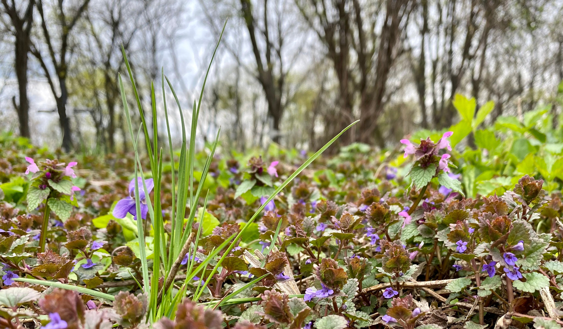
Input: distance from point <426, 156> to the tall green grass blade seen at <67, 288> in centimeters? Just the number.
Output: 19.8
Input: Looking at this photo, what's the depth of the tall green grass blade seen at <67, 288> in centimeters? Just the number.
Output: 17.0
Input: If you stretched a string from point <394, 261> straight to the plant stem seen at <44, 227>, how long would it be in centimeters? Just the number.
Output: 21.6
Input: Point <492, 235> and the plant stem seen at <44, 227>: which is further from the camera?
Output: plant stem seen at <44, 227>
